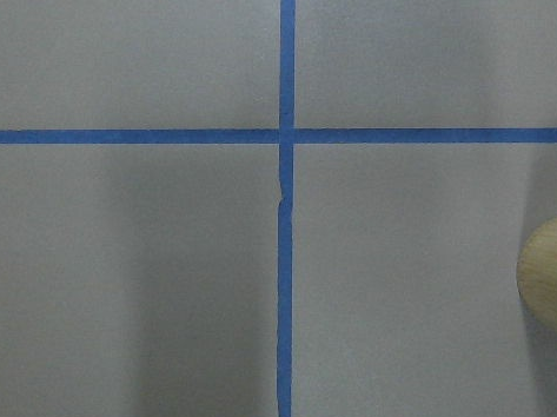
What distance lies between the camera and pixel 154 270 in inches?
15.08

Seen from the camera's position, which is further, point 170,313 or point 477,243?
point 170,313

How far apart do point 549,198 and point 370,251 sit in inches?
4.90

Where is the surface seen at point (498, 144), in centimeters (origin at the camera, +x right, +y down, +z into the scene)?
(14.8, -4.3, 35.6)

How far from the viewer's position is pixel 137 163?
383 mm

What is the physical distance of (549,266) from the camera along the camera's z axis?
30.5 centimetres

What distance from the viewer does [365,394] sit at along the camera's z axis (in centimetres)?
36.9

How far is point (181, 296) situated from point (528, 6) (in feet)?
1.005

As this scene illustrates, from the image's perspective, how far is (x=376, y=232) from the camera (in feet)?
1.202

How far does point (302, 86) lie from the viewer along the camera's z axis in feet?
1.212

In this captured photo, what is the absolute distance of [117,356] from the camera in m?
0.387

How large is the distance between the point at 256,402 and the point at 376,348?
90 mm

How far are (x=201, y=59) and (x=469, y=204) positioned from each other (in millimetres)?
208

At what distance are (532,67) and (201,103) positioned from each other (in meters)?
0.226

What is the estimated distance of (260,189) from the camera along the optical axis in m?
0.374

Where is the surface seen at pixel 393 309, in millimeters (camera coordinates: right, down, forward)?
(78, 68, 366)

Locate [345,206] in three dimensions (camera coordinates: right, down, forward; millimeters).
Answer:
(46, -1, 368)

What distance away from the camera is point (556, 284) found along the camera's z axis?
292mm

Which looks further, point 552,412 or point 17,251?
point 17,251

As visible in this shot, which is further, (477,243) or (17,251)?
(17,251)

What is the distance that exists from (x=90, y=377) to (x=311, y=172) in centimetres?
20.8
